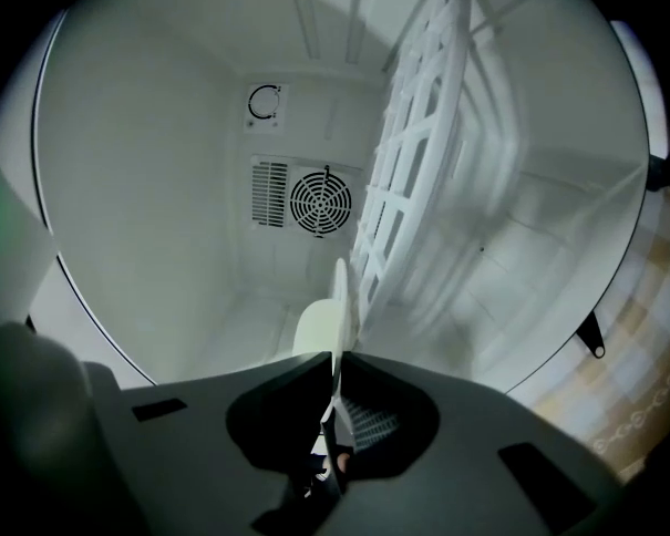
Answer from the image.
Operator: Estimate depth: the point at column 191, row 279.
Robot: 16.9 cm
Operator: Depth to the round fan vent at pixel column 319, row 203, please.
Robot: 20.3 cm
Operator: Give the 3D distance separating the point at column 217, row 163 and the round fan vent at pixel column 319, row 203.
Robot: 14.4 cm
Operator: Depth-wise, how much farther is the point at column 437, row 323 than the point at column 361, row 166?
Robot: 8.7 cm
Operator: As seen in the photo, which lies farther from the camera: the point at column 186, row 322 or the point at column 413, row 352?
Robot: the point at column 413, row 352
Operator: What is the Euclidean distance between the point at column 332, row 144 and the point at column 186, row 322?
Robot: 28.1 cm
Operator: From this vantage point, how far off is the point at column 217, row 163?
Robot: 16.8 cm
